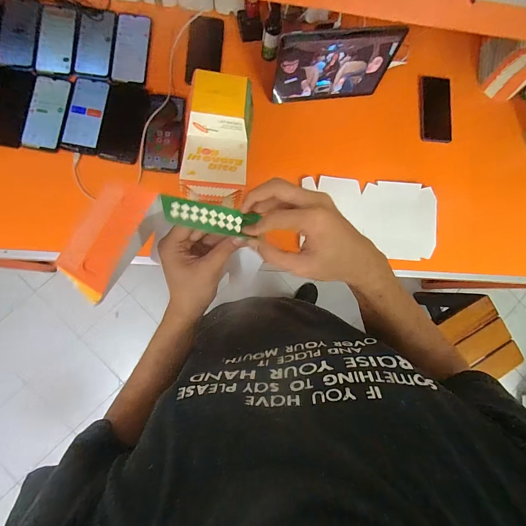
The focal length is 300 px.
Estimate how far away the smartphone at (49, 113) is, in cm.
61.9
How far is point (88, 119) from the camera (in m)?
0.62
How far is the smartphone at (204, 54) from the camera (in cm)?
68.3
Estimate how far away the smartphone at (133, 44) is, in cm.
65.6
